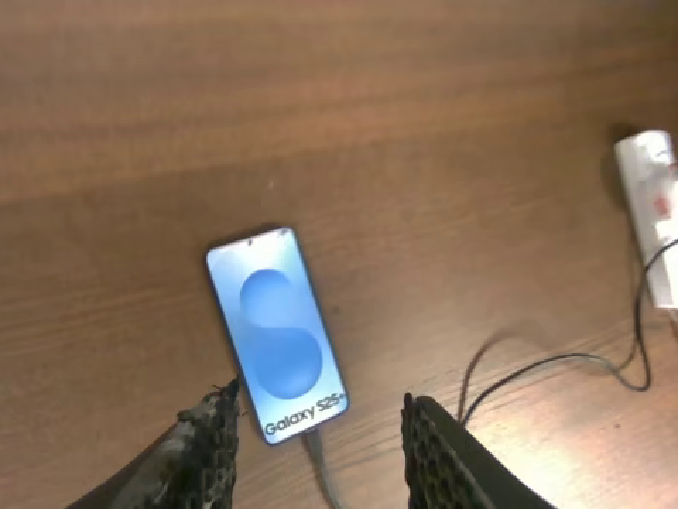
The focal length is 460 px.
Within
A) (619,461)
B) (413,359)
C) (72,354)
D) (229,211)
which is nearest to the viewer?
(72,354)

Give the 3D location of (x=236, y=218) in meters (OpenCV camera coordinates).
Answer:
(-0.081, -0.029, 0.363)

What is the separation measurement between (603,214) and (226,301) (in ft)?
1.44

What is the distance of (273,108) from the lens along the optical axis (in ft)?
1.26

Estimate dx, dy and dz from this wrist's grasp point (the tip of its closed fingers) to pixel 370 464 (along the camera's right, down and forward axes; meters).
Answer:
(0.029, 0.142, 0.289)

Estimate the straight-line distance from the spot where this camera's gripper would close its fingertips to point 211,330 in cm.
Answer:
26.9

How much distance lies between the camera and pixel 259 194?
0.37 m

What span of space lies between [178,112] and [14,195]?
0.421 ft

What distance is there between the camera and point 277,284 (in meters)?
0.36

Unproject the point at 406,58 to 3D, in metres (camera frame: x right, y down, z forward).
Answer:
(0.065, -0.189, 0.443)

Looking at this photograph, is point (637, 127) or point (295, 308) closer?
point (295, 308)

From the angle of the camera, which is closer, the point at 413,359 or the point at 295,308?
the point at 295,308

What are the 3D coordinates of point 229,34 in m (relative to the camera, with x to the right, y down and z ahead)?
(-0.091, -0.181, 0.376)

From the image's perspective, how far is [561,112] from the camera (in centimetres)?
51.9

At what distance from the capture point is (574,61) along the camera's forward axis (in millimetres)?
538

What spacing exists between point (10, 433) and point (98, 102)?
0.767ft

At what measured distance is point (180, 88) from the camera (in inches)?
14.00

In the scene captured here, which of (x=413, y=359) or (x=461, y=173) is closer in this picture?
(x=413, y=359)

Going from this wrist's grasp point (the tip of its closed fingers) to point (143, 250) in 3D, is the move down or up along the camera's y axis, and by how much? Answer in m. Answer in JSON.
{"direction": "up", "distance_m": 0.037}

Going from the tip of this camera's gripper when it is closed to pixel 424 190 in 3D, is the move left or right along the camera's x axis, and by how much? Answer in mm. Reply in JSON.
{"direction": "right", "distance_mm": 83}

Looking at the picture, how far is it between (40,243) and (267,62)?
226 mm

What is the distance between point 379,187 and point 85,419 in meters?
0.29

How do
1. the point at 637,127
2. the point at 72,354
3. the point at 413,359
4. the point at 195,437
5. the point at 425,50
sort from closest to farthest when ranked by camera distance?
the point at 195,437 → the point at 72,354 → the point at 413,359 → the point at 425,50 → the point at 637,127

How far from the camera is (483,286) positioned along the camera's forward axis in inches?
17.74

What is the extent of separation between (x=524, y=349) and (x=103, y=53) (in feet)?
1.49

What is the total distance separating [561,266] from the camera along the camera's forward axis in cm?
49.4

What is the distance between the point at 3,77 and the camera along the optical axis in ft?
1.01
